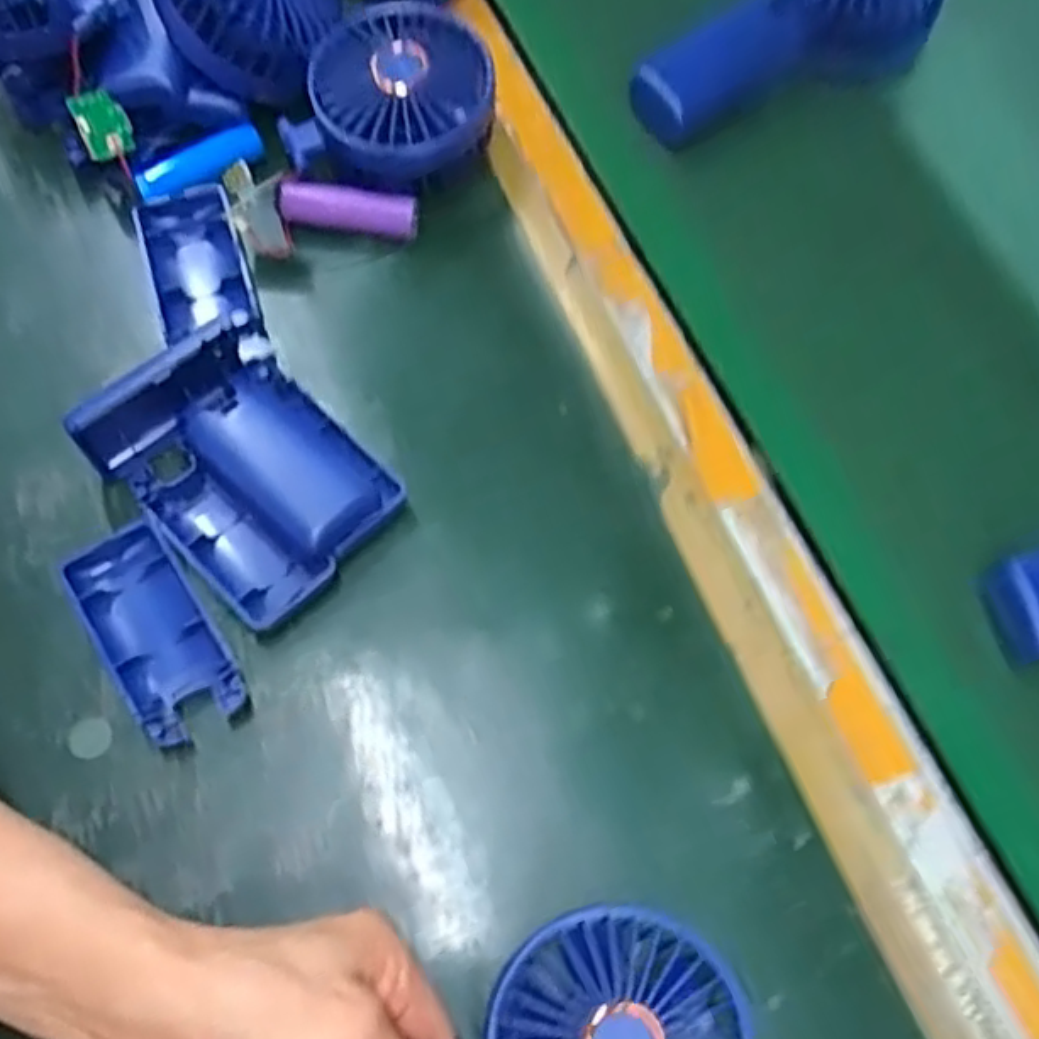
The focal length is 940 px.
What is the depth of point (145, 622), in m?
0.377
